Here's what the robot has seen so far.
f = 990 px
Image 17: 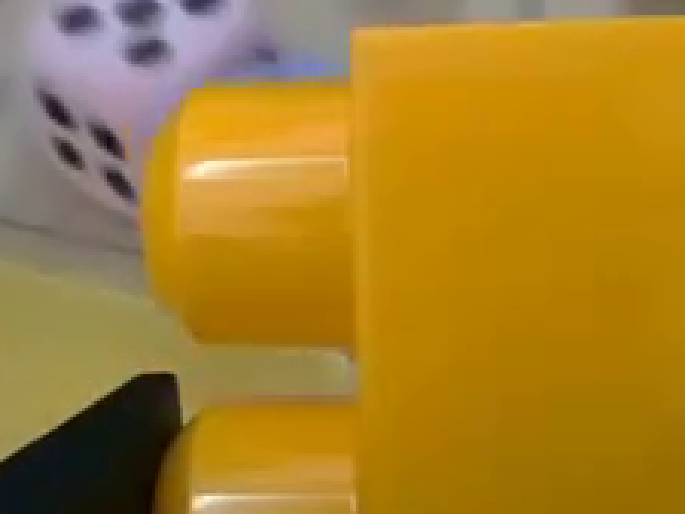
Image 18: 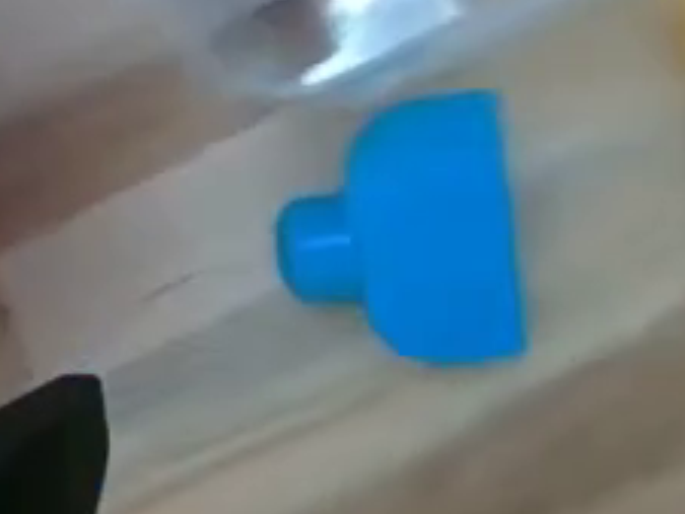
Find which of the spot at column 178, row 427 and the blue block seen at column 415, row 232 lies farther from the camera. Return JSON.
{"answer": "spot at column 178, row 427"}
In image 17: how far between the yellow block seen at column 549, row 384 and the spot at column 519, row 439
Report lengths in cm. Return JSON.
{"answer_cm": 0.5}
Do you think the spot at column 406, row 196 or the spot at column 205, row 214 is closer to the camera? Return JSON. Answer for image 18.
{"answer": "spot at column 406, row 196"}
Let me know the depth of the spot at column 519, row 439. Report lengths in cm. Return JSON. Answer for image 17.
{"answer_cm": 8.4}
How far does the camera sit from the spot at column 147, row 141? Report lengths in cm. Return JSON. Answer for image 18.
{"answer_cm": 27.6}
